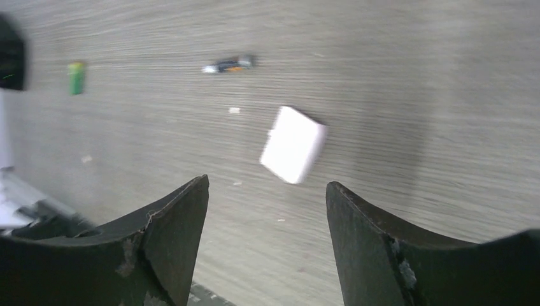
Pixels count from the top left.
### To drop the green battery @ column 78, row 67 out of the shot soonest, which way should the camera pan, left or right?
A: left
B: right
B

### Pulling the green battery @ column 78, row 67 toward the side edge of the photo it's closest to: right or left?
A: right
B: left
B

